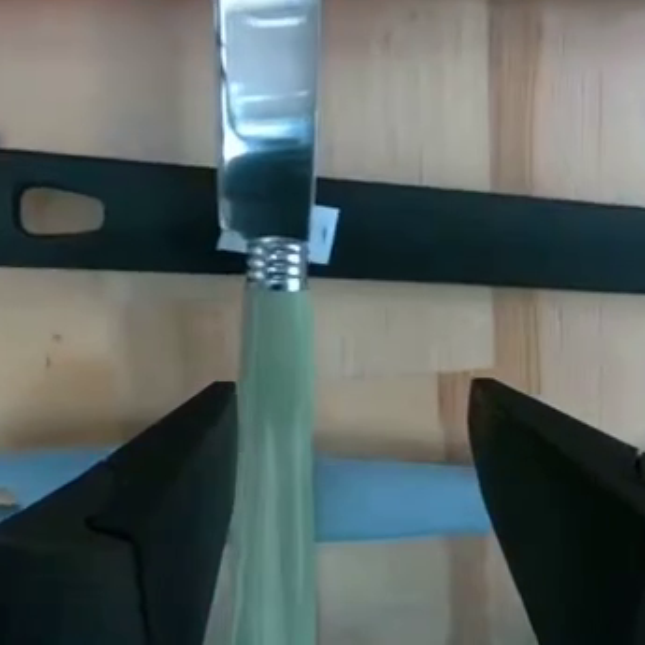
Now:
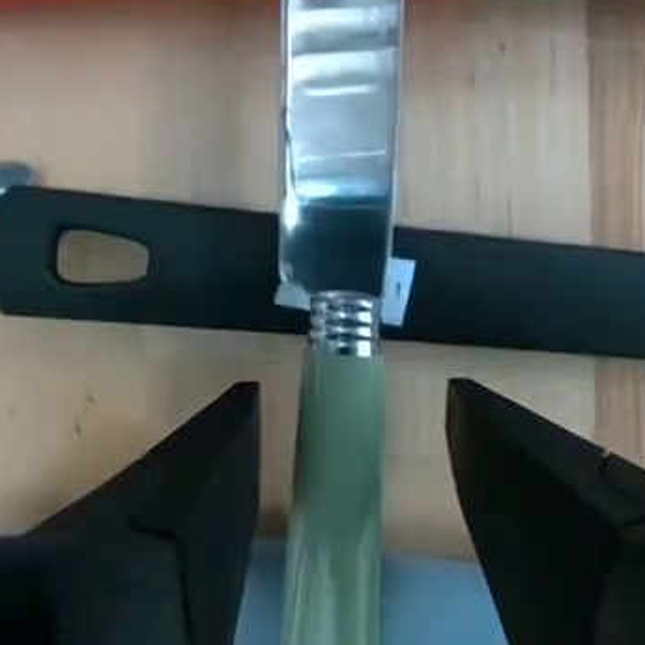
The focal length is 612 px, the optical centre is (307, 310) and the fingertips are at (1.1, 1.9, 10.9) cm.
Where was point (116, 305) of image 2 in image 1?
[77, 254]
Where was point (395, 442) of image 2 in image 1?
[320, 361]
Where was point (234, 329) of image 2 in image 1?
[182, 272]
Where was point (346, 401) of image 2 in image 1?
[282, 334]
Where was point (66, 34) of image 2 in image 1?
[11, 1]
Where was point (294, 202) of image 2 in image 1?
[232, 151]
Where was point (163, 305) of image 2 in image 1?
[119, 253]
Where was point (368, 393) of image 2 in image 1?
[297, 322]
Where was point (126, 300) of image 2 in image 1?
[85, 249]
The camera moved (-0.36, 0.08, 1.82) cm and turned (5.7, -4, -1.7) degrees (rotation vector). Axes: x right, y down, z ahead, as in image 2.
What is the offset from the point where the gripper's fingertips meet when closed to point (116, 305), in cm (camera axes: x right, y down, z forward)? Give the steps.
Same point in image 1: (77, 254)
Lens distortion: small
Corrected for the turn = (77, 254) rotated by (-5.7, 4, 1.7) degrees = (126, 310)
Disparity in x = 126 - 116 = 10 px
Pixels from centre = 126 - 307 = -181 px
Depth = (focal length * move right - pixels from centre * move ahead) / disparity = (612 * (-0.36) - (-181) * 1.82) / 10 = (-220.32 - (-329.42)) / 10 = 109.1 / 10 = 10.9 cm
Right of the camera = (x - centre x) * depth / focal length = (116 - 307) * 10.9 / 612 = -3.4 cm
Down from the camera = (y - centre y) * depth / focal length = (305 - 310) * 10.9 / 612 = -0.1 cm
Offset = (right, down, depth) - fingertips = (-3.4, -0.1, 10.9) - (1.1, 1.9, 10.9) = (-4.5, -2.0, 0.0) cm
Between the fingers? maybe
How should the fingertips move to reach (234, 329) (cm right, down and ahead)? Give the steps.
Same point in image 1: (182, 272)
Lens distortion: small
Corrected for the turn = (182, 272) rotated by (-5.7, 4, 1.7) degrees = (226, 330)
Disparity in x = 226 - 234 = -8 px, too small to triangulate
Depth by eye ~ 11.5 cm
Right of the camera = (x - centre x) * depth / focal length = (234 - 307) * 11.5 / 612 = -1.4 cm
Down from the camera = (y - centre y) * depth / focal length = (329 - 310) * 11.5 / 612 = 0.4 cm
Offset = (right, down, depth) - fingertips = (-1.4, 0.4, 11.5) - (1.1, 1.9, 10.9) = (-2.5, -1.5, 0.6) cm
Between the fingers? maybe
